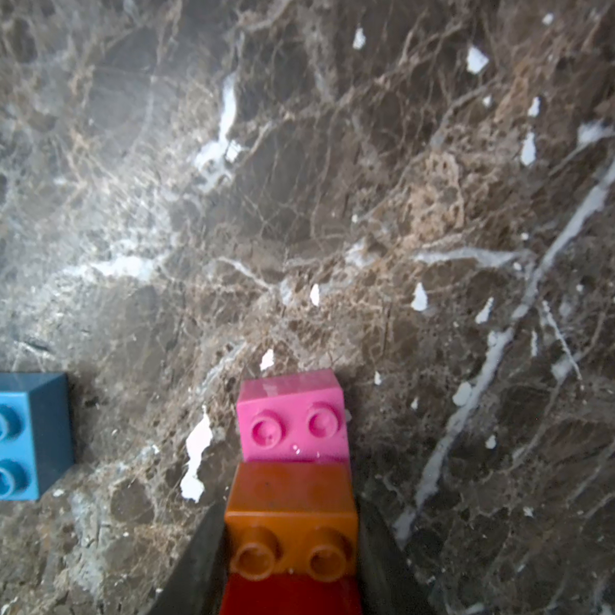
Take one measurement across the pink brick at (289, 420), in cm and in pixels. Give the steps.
True size ≈ 3.1 cm
Edges: (239, 425), (344, 415)
Size in the image = √((344 − 239)² + (425 − 415)²) = 105 px
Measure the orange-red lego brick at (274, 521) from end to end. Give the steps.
True size ≈ 3.0 cm
Edges: (225, 520), (357, 523)
Size in the image = √((357 − 225)² + (523 − 520)²) = 132 px
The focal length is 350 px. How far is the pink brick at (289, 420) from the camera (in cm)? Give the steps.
Distance = focal length × true size ÷ size in the image = 350 × 3.1 ÷ 105 = 10.3 cm
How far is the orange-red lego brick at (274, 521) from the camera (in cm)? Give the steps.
Distance = focal length × true size ÷ size in the image = 350 × 3.0 ÷ 132 = 8.0 cm
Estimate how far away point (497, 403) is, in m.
0.125
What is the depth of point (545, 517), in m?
0.132
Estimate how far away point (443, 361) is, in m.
0.122
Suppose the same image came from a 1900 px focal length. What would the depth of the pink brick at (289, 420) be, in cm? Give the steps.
Distance = focal length × true size ÷ size in the image = 1900 × 3.1 ÷ 105 = 56.1 cm
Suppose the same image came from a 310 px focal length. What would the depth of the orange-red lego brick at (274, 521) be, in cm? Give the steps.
Distance = focal length × true size ÷ size in the image = 310 × 3.0 ÷ 132 = 7.0 cm
